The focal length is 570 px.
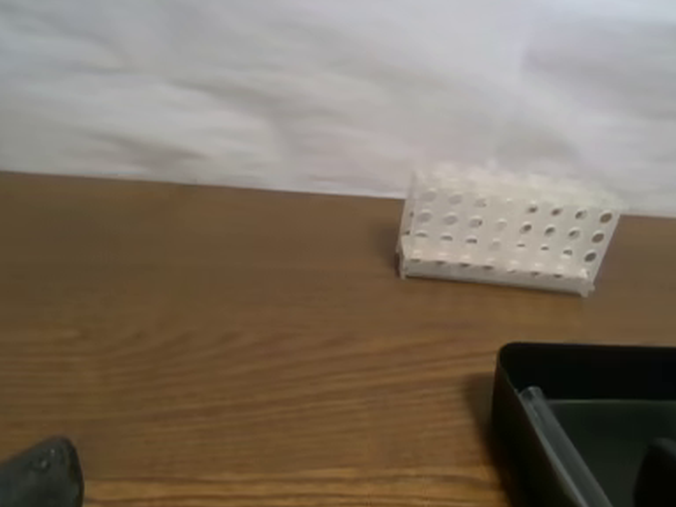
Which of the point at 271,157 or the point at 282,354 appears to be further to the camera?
the point at 271,157

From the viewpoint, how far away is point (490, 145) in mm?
643

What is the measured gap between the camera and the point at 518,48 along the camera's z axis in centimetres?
59.4

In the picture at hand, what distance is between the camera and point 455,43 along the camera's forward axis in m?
0.584

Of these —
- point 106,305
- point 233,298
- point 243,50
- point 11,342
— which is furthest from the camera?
point 243,50

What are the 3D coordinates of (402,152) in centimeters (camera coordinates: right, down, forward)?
(7.2, -11.3, 63.7)

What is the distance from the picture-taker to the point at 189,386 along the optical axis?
361mm

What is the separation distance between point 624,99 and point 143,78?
518 mm

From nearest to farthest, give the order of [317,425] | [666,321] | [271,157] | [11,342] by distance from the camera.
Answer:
1. [317,425]
2. [11,342]
3. [666,321]
4. [271,157]

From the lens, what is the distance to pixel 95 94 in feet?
1.885

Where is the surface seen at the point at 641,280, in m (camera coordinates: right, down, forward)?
(0.304, 0.027, 0.559)

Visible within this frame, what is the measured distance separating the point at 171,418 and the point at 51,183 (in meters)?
0.359

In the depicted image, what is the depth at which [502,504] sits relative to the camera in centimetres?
30.9

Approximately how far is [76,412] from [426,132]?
0.448 m

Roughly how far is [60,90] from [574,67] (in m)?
0.531

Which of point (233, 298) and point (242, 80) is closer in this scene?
point (233, 298)

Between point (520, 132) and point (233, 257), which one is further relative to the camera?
point (520, 132)

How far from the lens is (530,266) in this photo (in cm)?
50.6

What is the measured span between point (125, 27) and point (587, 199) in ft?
1.483

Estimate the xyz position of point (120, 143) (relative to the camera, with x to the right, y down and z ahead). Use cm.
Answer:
(-22.6, -11.4, 60.1)

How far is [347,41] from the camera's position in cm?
57.4

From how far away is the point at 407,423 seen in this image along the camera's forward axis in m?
0.355

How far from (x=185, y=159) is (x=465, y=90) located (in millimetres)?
309
